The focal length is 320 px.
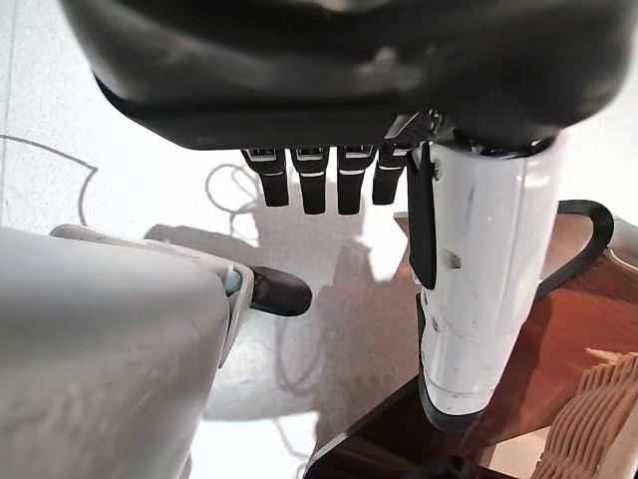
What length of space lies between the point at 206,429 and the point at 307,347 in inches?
6.76

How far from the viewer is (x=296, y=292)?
452mm

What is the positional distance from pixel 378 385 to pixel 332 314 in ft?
0.43

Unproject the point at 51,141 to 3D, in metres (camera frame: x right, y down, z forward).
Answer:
(-0.384, -0.128, 0.445)

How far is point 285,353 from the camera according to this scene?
0.47 meters

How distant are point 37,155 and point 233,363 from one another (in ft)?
1.29

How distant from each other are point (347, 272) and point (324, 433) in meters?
0.24

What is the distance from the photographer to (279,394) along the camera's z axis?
46.5 centimetres

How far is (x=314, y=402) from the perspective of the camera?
47.5 cm

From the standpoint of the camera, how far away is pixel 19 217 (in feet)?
1.41

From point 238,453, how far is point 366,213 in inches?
15.45

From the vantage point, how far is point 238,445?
44.7cm

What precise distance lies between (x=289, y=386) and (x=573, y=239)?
15.81 inches

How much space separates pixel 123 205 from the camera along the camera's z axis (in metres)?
0.45

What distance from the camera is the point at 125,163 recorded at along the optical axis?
45.8 cm

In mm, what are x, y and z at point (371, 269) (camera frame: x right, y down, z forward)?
(68, 57, 513)

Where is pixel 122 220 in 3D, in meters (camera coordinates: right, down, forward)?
(-0.288, -0.019, 0.451)

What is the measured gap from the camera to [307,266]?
1.615 ft
